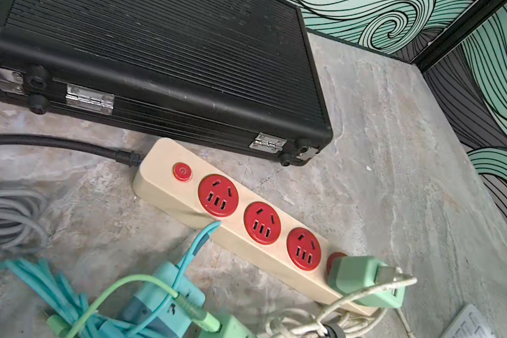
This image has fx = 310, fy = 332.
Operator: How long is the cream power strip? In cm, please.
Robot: 18.2
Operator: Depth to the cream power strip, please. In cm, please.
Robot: 24.8
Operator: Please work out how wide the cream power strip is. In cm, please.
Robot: 5.1
